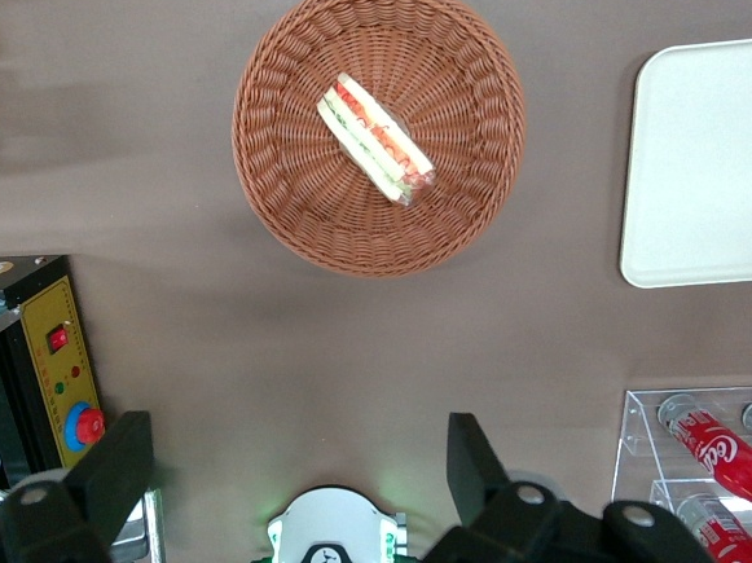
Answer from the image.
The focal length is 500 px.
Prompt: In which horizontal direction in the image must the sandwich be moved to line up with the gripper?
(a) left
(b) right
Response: a

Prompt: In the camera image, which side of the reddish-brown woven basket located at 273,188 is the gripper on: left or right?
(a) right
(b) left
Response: a

